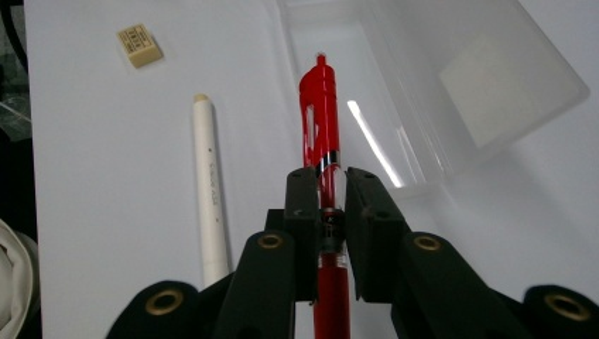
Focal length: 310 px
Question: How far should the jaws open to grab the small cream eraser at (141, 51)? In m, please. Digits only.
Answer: 0.023

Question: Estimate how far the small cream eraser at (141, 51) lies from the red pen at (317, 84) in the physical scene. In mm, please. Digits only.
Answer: 186

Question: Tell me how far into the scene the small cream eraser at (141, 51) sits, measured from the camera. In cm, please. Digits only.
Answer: 23.6

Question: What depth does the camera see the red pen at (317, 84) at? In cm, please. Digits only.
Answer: 11.4

